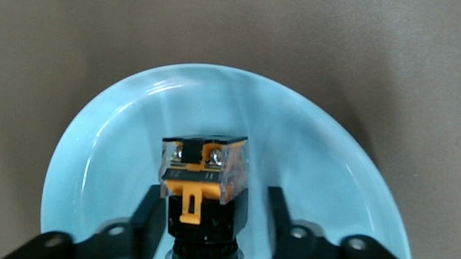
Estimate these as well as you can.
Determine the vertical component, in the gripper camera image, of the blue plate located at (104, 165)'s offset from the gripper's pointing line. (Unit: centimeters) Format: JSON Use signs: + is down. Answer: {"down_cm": -1.6}
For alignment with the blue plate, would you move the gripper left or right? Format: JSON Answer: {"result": "left"}
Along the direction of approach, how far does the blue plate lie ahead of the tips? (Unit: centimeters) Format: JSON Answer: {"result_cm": 1.4}
